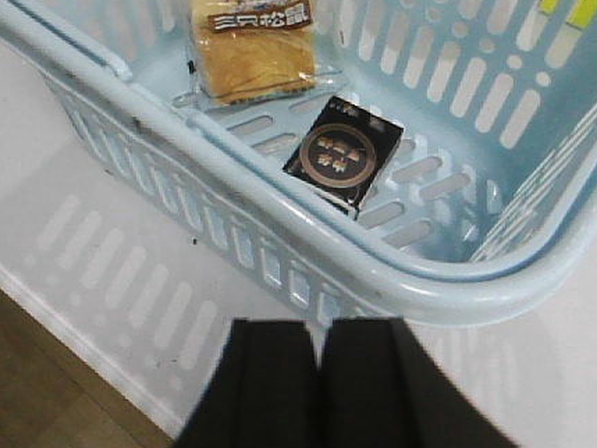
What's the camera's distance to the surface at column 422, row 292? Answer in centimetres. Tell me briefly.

The surface at column 422, row 292 appears at a camera distance of 22.4 centimetres.

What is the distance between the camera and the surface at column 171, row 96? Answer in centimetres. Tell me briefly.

The estimated depth of the surface at column 171, row 96 from the camera is 47.5 centimetres.

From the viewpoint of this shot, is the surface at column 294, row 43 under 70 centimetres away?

yes

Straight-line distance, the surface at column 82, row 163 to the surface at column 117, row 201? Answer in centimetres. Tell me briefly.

Straight-line distance, the surface at column 82, row 163 to the surface at column 117, row 201: 3.8 centimetres.

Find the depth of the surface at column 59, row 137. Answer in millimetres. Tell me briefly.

The range from the camera to the surface at column 59, row 137 is 462 millimetres.

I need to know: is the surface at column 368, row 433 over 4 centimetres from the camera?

yes

